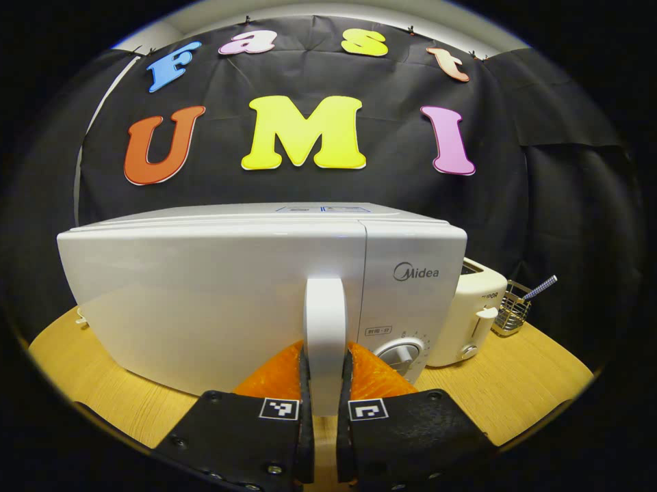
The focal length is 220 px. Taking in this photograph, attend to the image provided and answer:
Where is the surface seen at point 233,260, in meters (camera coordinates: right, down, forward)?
(-0.050, 0.009, 0.107)

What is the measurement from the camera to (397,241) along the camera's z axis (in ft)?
0.369

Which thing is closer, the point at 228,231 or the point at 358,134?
the point at 228,231

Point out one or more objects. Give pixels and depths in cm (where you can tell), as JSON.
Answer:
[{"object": "microwave oven", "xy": [222, 294], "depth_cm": 11.2}, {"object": "wooden table", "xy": [509, 389]}, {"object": "white toaster", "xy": [475, 311], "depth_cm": 20.7}, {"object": "round dial", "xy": [397, 357], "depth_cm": 13.5}, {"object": "small wire holder", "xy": [513, 311]}]

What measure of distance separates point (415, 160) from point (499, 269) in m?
0.548

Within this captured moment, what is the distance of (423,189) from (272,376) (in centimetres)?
62.8

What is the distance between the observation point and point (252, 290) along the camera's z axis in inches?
4.46

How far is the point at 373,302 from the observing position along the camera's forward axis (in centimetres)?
12.3

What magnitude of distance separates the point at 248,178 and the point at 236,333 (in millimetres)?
510

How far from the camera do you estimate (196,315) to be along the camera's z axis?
0.116 meters

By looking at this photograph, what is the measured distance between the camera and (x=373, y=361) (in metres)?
0.102

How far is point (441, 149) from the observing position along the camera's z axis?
0.551 m

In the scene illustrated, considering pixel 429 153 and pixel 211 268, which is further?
pixel 429 153

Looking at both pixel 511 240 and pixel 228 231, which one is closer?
pixel 228 231

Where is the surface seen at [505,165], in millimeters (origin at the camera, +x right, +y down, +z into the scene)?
(657, -345, 561)

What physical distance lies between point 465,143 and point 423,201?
1.004 ft

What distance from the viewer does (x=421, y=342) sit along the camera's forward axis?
0.457 feet

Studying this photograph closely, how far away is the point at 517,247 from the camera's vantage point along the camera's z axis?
619 mm
